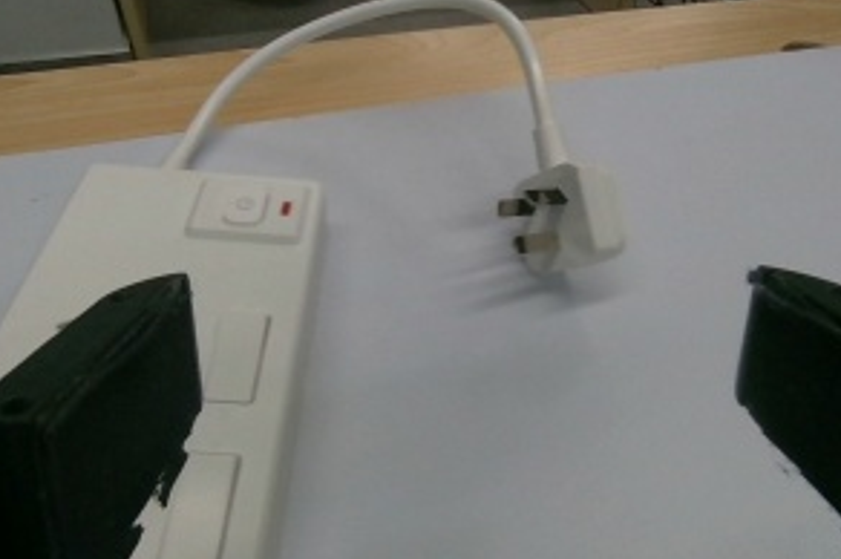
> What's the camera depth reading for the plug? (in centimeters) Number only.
21.6
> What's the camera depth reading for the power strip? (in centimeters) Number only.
21.0
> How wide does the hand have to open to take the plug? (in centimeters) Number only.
3.8
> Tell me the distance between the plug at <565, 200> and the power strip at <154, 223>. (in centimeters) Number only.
14.0
